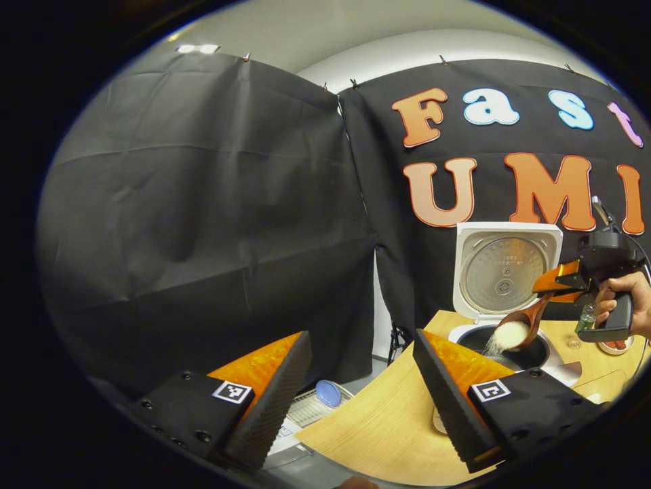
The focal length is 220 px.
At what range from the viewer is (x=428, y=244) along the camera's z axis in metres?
0.940

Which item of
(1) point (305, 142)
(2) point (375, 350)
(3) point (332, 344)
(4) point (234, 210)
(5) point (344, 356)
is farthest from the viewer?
(2) point (375, 350)

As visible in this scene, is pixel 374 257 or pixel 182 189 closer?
pixel 182 189

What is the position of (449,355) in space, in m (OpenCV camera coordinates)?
(0.068, 0.072, 0.092)

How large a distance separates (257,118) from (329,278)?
0.763 meters

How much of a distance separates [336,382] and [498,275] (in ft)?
3.940

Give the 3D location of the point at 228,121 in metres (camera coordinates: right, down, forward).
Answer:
(-0.342, -0.457, 0.561)

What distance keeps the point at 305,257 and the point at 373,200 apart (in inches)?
22.20

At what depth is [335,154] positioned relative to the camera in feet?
3.304

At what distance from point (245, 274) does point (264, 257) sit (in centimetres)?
9.1

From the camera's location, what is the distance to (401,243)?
1.087m

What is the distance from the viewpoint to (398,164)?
3.199 feet

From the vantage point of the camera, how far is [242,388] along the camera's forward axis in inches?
2.67

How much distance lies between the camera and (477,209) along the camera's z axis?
69.4 centimetres

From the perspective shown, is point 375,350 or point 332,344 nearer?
point 332,344

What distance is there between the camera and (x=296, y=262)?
72.2 cm

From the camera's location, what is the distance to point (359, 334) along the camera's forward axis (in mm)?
1175

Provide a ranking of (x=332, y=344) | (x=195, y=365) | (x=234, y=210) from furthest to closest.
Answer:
1. (x=332, y=344)
2. (x=234, y=210)
3. (x=195, y=365)

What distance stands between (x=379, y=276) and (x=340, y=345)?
485 millimetres

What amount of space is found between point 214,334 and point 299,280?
1.142 feet

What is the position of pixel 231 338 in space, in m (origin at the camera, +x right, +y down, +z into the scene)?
(-0.270, 0.289, 0.509)

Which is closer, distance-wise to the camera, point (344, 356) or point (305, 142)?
point (305, 142)

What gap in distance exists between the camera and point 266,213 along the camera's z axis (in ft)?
2.173
